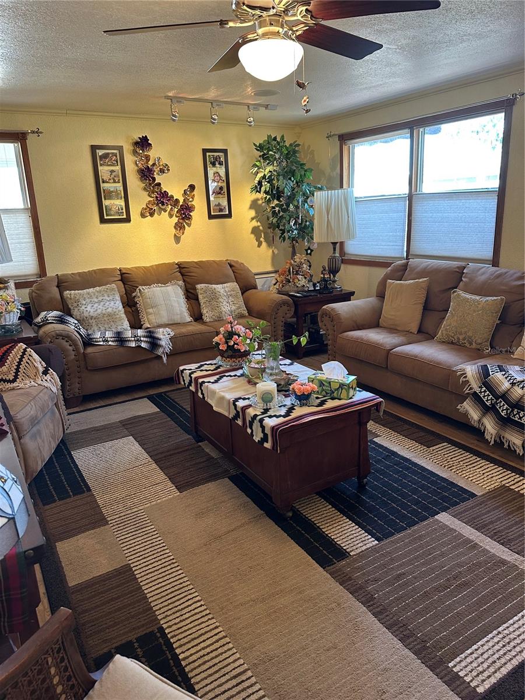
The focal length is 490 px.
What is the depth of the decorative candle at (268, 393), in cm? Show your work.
Edge pixels: (266, 381), (266, 408)
Actual size ≈ 13.3 cm
Size in pixels = 408 - 381 = 27 px
Distance = focal length · actual size / size in pixels = 490 · 13.3 / 27 = 241.4 cm
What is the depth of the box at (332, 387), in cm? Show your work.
Edge pixels: (307, 381), (356, 384)
Actual size ≈ 27.1 cm
Size in pixels = √((356 - 307)² + (384 - 381)²) = 49 px
Distance = focal length · actual size / size in pixels = 490 · 27.1 / 49 = 271.0 cm
